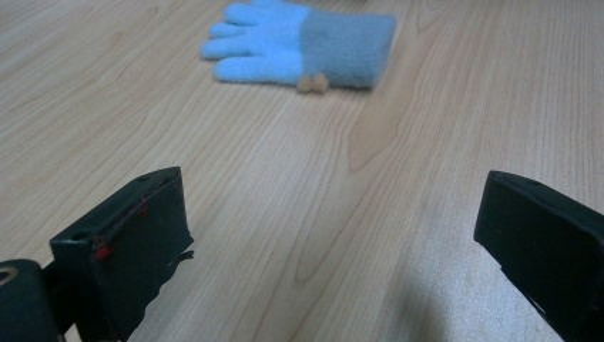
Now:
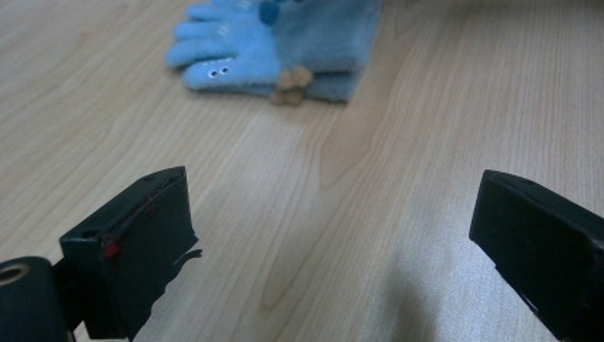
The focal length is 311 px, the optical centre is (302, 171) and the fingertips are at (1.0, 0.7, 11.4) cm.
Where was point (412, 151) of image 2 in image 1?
[438, 137]
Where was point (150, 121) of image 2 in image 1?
[183, 110]
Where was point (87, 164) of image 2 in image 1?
[124, 149]
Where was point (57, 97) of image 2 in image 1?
[95, 90]
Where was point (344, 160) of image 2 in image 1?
[371, 144]
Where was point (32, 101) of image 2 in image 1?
[71, 94]
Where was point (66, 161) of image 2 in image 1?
[104, 146]
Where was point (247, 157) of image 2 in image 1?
[277, 142]
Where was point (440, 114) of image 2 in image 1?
[465, 103]
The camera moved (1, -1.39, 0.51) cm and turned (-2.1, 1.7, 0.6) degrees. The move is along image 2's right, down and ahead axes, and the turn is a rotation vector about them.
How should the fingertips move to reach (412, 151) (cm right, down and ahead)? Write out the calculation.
Same point in image 1: (438, 137)
Lens distortion: small
With the camera's turn undone = (438, 137) rotated by (2.1, -1.7, -0.6) degrees = (427, 125)
Parallax in y = 125 - 151 = -26 px
Pixels from centre = 125 - 171 = -46 px
Depth = (focal length * move down - pixels from centre * move ahead) / parallax = (311 * (-1.39) - (-46) * 0.51) / (-26) = (-432.29 - (-23.46)) / (-26) = -408.83 / (-26) = 15.7 cm
Right of the camera = (x - centre x) * depth / focal length = (412 - 302) * 15.7 / 311 = 5.6 cm
Down from the camera = (y - centre y) * depth / focal length = (151 - 171) * 15.7 / 311 = -1.0 cm
From the fingertips = (right, down, depth) - fingertips = (5.6, -1.0, 15.7) - (1.0, 0.7, 11.4) = (4.6, -1.7, 4.3) cm
Between the fingers? no
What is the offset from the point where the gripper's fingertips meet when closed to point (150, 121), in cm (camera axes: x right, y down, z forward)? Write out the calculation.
Same point in image 1: (183, 110)
Lens distortion: small
With the camera's turn undone = (183, 110) rotated by (2.1, -1.7, -0.6) degrees = (171, 99)
Parallax in y = 99 - 121 = -22 px
Pixels from centre = 99 - 171 = -72 px
Depth = (focal length * move down - pixels from centre * move ahead) / parallax = (311 * (-1.39) - (-72) * 0.51) / (-22) = (-432.29 - (-36.72)) / (-22) = -395.57 / (-22) = 18.0 cm
Right of the camera = (x - centre x) * depth / focal length = (150 - 302) * 18.0 / 311 = -8.8 cm
Down from the camera = (y - centre y) * depth / focal length = (121 - 171) * 18.0 / 311 = -2.9 cm
From the fingertips = (right, down, depth) - fingertips = (-8.8, -2.9, 18.0) - (1.0, 0.7, 11.4) = (-9.8, -3.6, 6.6) cm
Between the fingers? no
